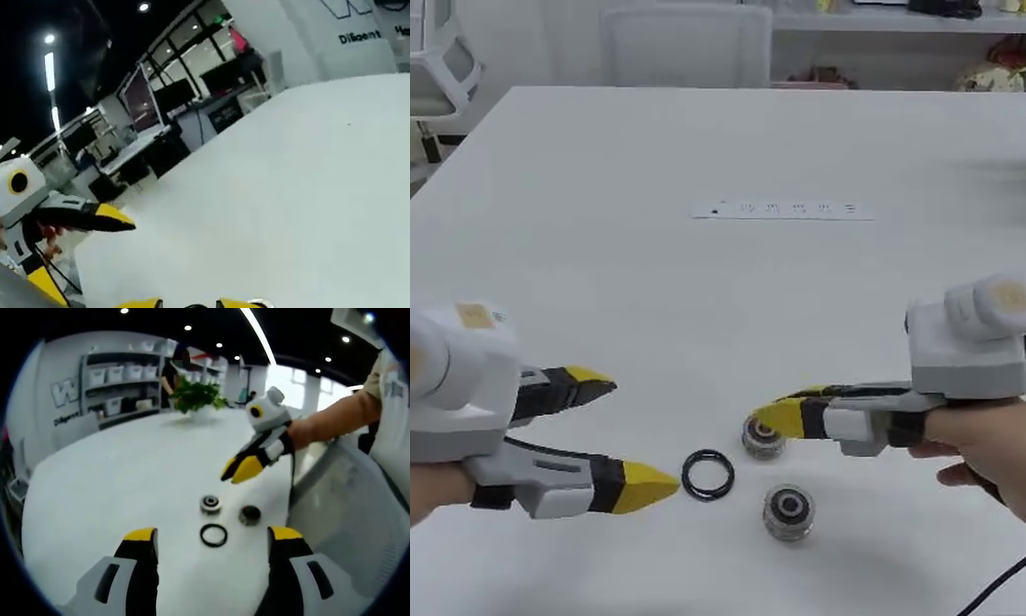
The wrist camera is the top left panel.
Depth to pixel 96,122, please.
Roughly 4.303 m
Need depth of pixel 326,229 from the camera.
Roughly 0.205 m
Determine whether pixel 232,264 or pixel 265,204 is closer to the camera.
Pixel 232,264
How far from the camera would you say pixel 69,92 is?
Roughly 3.533 m
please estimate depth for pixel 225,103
Roughly 2.208 m
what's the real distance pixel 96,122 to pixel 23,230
Roughly 4.727 m
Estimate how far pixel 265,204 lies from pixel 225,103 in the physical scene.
Roughly 2.002 m
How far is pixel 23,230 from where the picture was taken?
Roughly 0.174 m
